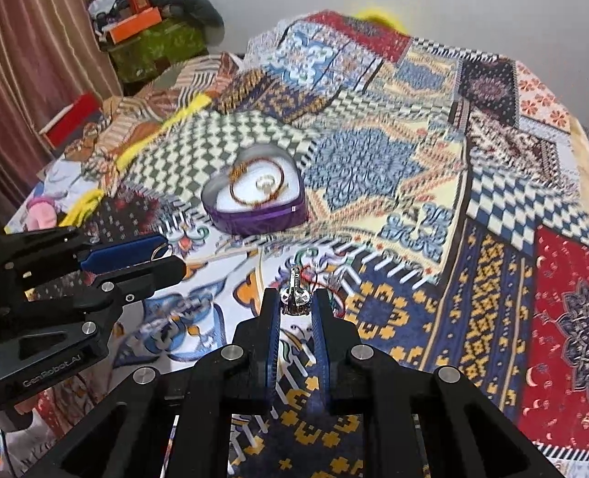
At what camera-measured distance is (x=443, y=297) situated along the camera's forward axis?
0.568ft

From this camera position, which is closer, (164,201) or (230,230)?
(230,230)

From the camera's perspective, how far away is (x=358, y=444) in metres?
0.113

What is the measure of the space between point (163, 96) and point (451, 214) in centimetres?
101.7

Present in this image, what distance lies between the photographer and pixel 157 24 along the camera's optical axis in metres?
1.025

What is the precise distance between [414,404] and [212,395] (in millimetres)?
55

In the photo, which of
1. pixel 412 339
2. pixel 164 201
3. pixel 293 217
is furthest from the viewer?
pixel 164 201

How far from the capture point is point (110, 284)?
117mm

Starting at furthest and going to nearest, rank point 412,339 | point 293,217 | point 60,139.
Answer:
point 60,139 → point 293,217 → point 412,339

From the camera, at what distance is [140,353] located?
0.512 feet

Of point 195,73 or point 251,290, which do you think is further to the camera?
point 195,73

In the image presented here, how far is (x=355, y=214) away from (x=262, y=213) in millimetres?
80

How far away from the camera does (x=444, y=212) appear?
20.1 centimetres

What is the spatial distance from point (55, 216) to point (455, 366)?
782 mm

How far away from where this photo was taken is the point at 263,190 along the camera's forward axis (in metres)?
0.263

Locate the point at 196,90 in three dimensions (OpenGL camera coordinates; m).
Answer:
(-0.329, 0.500, -0.820)

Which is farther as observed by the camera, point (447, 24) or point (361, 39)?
point (447, 24)

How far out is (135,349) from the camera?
159 millimetres

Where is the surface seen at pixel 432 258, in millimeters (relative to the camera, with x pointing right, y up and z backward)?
(98, -15, -185)

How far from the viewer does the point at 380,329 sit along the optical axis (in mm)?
161

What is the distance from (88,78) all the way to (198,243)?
1743mm

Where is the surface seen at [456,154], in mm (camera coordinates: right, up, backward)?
(169, 86, -251)

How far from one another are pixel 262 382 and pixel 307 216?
20.4cm
